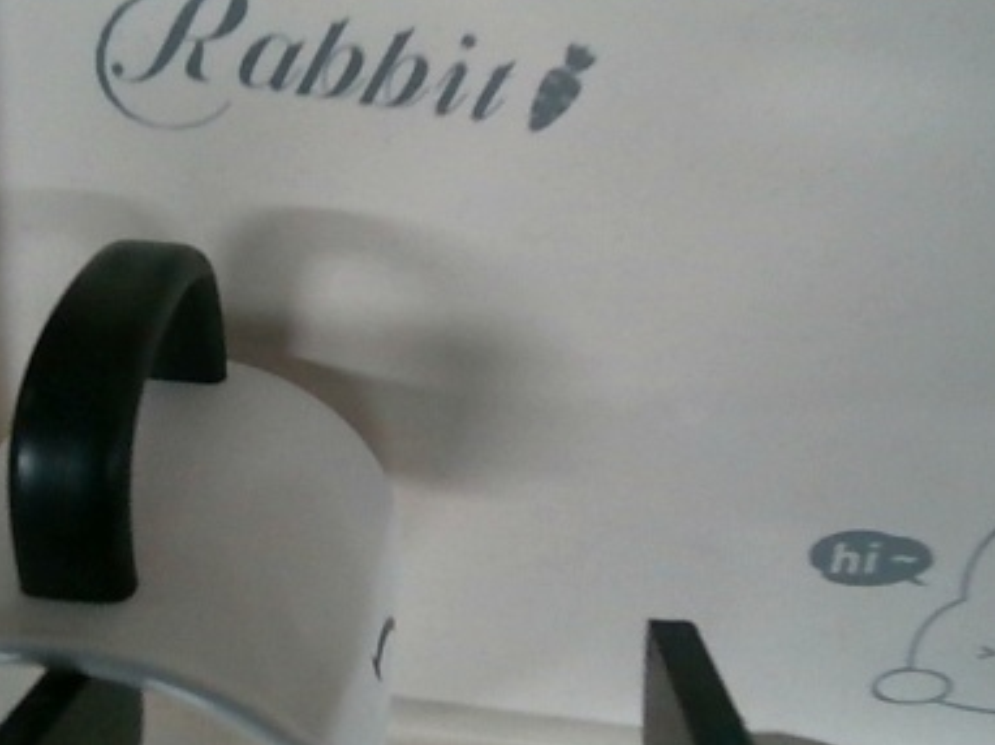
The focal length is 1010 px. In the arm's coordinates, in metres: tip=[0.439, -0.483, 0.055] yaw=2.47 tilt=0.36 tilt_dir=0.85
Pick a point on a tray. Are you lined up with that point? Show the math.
Tray: pixel (787, 272)
Going straight down, the gripper lands at: (390, 687)
Gap right in the picture ~ 0.074 m
Gap up in the picture ~ 0.048 m
Picture right, in the arm's axes = (cos(yaw), sin(yaw)) = (cos(2.47), sin(2.47)) = (-0.783, 0.622)
Picture up, in the arm's axes = (-sin(yaw), cos(yaw)) = (-0.622, -0.783)
Move = gap right * picture right + gap up * picture up = 0.074 * (-0.783, 0.622) + 0.048 * (-0.622, -0.783) = (-0.088, 0.008) m
Goal = tip + move = (0.439, -0.483) + (-0.088, 0.008) = (0.351, -0.475) m
Distance to move = sqrt((-0.088)**2 + 0.008**2) = 0.088 m
Lined up (within 0.02 m)? 0.088 >= 0.02, so no
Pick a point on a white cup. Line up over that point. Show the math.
White cup: pixel (225, 527)
Going straight down, the gripper lands at: (390, 687)
Gap right in the picture ~ -0.023 m
Gap up in the picture ~ 0.034 m
Picture right, in the arm's axes = (cos(yaw), sin(yaw)) = (cos(2.47), sin(2.47)) = (-0.783, 0.622)
Picture up, in the arm's axes = (-sin(yaw), cos(yaw)) = (-0.622, -0.783)
Move = gap right * picture right + gap up * picture up = -0.023 * (-0.783, 0.622) + 0.034 * (-0.622, -0.783) = (-0.003, -0.041) m
Goal = tip + move = (0.439, -0.483) + (-0.003, -0.041) = (0.436, -0.524) m
Distance to move = sqrt((-0.003)**2 + (-0.041)**2) = 0.041 m
Lined up before the move (within 0.02 m)? 0.041 >= 0.02, so no
